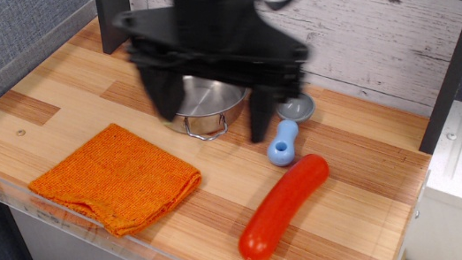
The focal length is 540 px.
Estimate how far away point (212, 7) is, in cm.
24.7
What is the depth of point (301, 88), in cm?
28.0
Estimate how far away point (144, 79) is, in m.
0.300
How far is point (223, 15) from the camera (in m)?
0.248
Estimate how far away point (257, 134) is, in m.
0.305
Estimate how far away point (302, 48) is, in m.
0.264
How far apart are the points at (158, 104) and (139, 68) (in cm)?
2.9
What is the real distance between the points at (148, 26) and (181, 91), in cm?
5.9
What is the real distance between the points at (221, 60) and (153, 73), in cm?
3.8
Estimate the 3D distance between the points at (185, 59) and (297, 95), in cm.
6.3
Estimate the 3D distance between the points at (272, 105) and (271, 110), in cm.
0.4
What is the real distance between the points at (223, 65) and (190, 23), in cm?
3.6
